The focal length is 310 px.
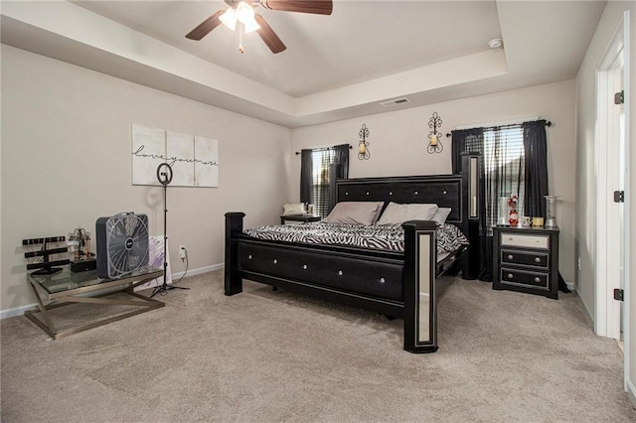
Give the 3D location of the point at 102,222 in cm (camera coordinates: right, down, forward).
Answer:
(-192, 10, 276)

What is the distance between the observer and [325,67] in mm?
4023

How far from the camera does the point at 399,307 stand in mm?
2318

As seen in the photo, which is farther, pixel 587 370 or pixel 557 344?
pixel 557 344

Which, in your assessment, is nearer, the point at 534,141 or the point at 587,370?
the point at 587,370

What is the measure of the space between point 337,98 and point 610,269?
150 inches

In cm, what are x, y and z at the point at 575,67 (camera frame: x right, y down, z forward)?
(279, -157, 335)

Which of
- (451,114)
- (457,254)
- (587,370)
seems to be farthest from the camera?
(451,114)

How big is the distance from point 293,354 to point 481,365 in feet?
4.05

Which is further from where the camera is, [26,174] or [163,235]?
[163,235]

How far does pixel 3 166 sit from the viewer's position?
2.84m

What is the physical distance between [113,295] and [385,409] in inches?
128

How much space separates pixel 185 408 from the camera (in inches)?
63.4

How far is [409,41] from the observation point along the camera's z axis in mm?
3379

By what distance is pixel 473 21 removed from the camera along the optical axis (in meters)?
2.98

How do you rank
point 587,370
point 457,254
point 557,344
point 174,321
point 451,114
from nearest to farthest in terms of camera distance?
point 587,370
point 557,344
point 174,321
point 457,254
point 451,114

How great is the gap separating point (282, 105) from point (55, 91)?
285cm

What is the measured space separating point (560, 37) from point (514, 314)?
2526 mm

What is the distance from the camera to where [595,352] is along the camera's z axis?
2.14 m

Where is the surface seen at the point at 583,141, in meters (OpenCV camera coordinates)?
(2.70, -0.71, 3.14)

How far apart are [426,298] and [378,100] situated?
316cm

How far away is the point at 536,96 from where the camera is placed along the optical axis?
3887 mm

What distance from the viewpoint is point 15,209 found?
290 centimetres
